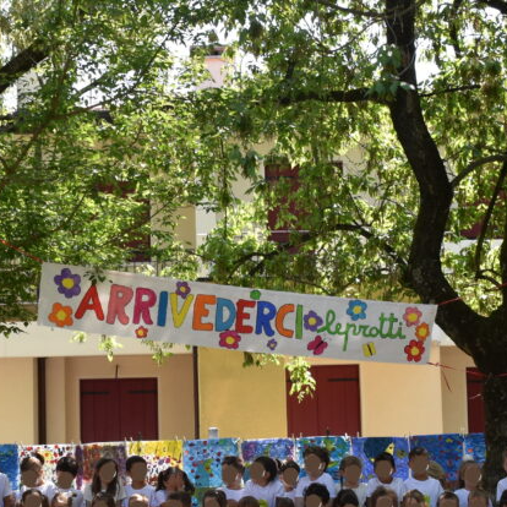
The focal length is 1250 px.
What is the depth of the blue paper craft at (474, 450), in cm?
1545.3
